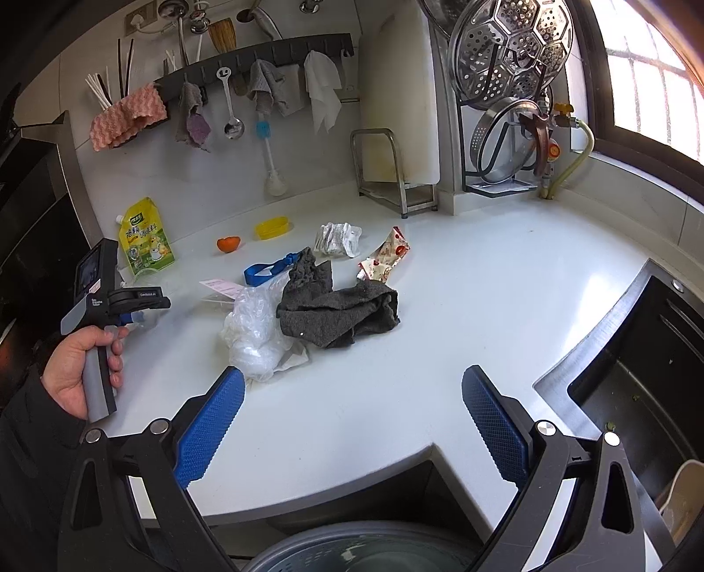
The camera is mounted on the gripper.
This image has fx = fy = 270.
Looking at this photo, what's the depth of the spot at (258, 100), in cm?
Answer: 39.5 cm
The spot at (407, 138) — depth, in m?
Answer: 0.380 m
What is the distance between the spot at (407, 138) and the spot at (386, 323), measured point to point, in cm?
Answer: 31.9 cm
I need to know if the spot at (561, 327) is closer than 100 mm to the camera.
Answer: no
